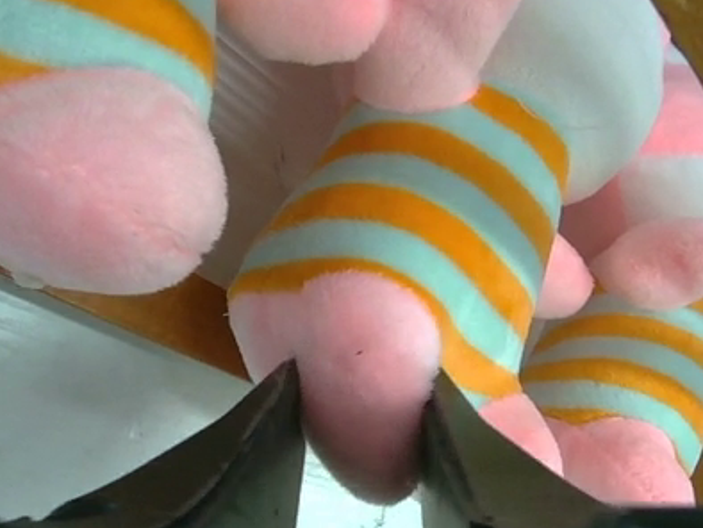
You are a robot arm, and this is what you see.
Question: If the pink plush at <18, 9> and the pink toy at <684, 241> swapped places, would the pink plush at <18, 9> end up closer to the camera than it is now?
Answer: no

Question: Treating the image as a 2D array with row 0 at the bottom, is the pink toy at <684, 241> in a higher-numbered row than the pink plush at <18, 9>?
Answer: no

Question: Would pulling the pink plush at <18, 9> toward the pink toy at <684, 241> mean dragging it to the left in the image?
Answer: no

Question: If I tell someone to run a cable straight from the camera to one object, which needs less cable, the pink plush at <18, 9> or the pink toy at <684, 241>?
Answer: the pink plush

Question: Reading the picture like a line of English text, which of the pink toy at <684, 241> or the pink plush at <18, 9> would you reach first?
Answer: the pink plush

